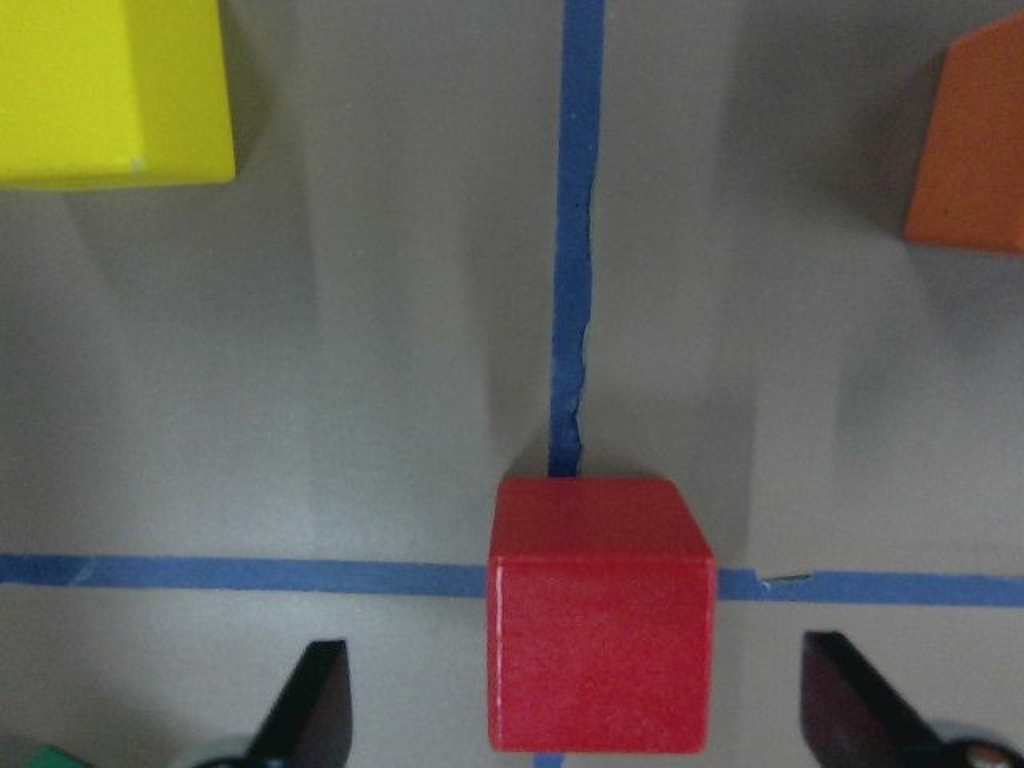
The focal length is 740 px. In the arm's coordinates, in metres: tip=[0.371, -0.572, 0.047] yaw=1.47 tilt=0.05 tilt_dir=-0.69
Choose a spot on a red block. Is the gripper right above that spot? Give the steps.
Red block: at (602, 575)
Going straight down, the gripper lands at: (569, 651)
Error right in the image ≈ 0.006 m
Error up in the image ≈ 0.018 m
Image right, in the arm's axes = (cos(yaw), sin(yaw)) = (cos(1.47), sin(1.47)) = (0.101, 0.995)
Image up, in the arm's axes = (-sin(yaw), cos(yaw)) = (-0.995, 0.101)
Move = error right · image right + error up · image up = 0.006 · (0.101, 0.995) + 0.018 · (-0.995, 0.101) = (-0.017, 0.008) m
Target = tip + move = (0.371, -0.572) + (-0.017, 0.008) = (0.354, -0.564) m
Distance to move = √((-0.017)² + 0.008²) = 0.019 m
Lined up (within 0.02 m)? 0.019 < 0.02, so yes
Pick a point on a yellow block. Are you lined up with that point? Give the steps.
Yellow block: at (112, 84)
Going straight down, the gripper lands at: (569, 651)
Error right in the image ≈ -0.084 m
Error up in the image ≈ 0.118 m
Image right, in the arm's axes = (cos(yaw), sin(yaw)) = (cos(1.47), sin(1.47)) = (0.101, 0.995)
Image up, in the arm's axes = (-sin(yaw), cos(yaw)) = (-0.995, 0.101)
Move = error right · image right + error up · image up = -0.084 · (0.101, 0.995) + 0.118 · (-0.995, 0.101) = (-0.126, -0.072) m
Target = tip + move = (0.371, -0.572) + (-0.126, -0.072) = (0.245, -0.644) m
Distance to move = √((-0.126)² + (-0.072)²) = 0.145 m
Lined up (within 0.02 m)? 0.145 ≥ 0.02, so no
